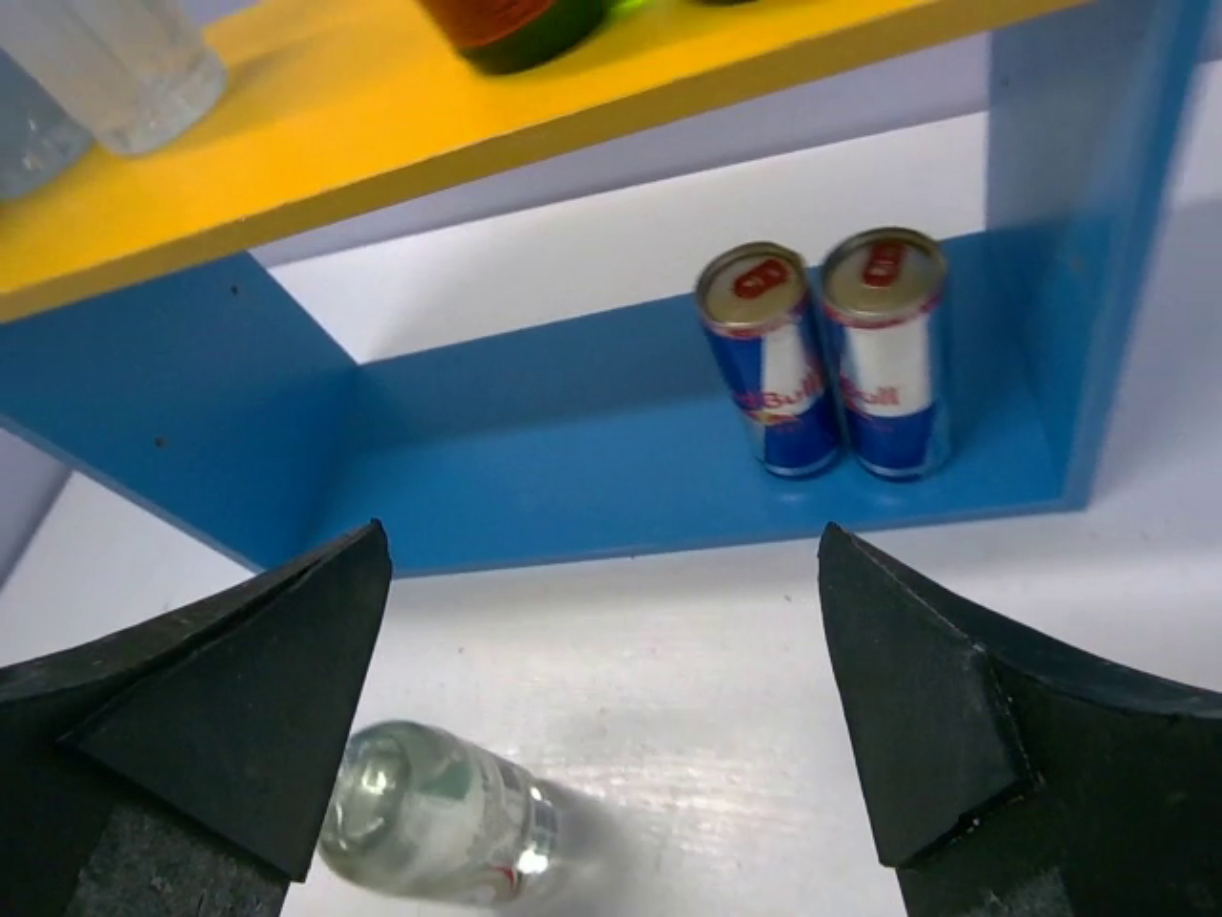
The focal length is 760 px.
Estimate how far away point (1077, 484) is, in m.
0.355
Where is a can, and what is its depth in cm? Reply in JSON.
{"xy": [753, 295], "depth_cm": 33.3}
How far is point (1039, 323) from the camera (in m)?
0.361
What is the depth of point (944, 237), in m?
0.499
